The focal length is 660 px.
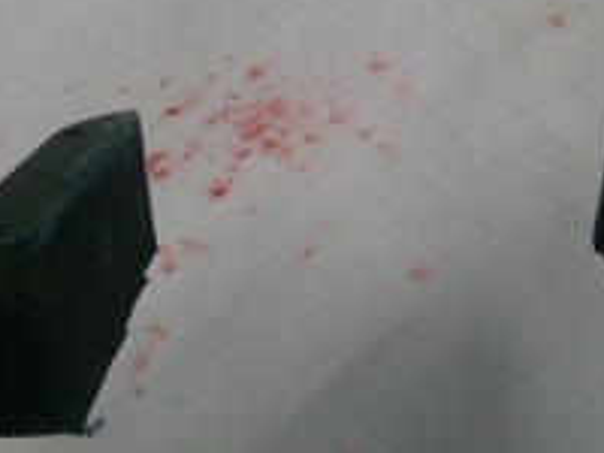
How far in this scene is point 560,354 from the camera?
0.390ft

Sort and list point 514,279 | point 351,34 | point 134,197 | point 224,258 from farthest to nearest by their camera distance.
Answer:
point 351,34
point 224,258
point 514,279
point 134,197

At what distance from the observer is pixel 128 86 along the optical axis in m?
0.18

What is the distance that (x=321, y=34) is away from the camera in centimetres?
17.3

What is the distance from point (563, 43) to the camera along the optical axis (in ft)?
0.50

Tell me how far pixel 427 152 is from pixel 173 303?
0.07 m

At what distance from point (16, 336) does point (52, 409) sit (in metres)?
0.01

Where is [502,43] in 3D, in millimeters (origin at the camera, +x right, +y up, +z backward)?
(49, 45, -156)

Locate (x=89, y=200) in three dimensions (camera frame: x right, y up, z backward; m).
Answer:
(-0.027, 0.003, -0.087)

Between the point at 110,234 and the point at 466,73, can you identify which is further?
the point at 466,73

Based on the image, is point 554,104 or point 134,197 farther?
point 554,104

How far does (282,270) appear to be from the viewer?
143 millimetres

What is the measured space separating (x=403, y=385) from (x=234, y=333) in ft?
0.12

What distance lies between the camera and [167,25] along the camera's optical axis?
0.19 meters

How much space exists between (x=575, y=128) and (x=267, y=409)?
8.8cm

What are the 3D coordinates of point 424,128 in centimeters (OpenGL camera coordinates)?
(2.9, 2.3, -15.1)

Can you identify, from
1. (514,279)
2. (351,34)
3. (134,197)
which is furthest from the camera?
(351,34)

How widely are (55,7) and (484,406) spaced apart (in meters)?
0.18

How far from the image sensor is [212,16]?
0.19 meters

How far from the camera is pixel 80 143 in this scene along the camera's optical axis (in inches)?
3.81

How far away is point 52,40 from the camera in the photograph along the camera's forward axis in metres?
0.20

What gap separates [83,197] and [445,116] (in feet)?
0.30

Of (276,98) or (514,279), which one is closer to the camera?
(514,279)
